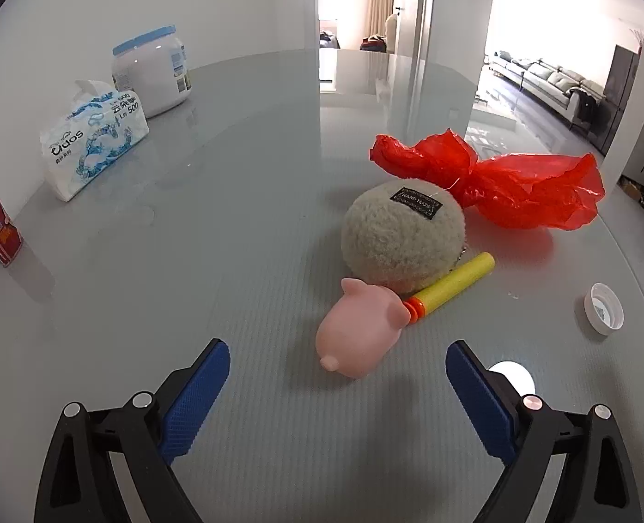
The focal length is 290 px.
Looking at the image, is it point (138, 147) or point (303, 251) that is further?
point (138, 147)

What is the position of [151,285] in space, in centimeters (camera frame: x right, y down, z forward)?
(-11.4, 1.6, 16.4)

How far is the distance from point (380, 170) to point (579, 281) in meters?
0.197

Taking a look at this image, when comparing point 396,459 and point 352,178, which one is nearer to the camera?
point 396,459

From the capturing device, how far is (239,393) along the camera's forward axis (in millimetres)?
123

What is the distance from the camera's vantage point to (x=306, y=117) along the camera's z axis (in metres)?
0.323

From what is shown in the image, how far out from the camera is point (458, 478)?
3.53 inches

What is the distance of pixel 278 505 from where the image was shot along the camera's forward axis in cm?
8.8

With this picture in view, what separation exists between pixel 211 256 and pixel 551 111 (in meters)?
5.196

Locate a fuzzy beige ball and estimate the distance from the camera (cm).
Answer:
(404,237), 12.9 cm

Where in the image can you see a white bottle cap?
(604, 309)

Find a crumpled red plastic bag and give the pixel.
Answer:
[491,182]

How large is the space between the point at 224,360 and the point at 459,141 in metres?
0.188

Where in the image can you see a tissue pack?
(94, 145)

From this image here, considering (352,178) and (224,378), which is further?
(352,178)

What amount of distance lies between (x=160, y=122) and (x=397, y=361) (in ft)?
1.553

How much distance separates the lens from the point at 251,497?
0.090m

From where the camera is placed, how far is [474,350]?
0.429ft

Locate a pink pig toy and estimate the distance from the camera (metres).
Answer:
(362, 329), 0.113 metres

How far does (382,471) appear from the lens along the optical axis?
0.097 meters

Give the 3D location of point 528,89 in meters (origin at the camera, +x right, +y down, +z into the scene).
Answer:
(3.555, -3.053, 3.277)

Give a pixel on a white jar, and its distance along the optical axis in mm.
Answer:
(149,75), 328 mm

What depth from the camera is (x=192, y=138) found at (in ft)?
1.003
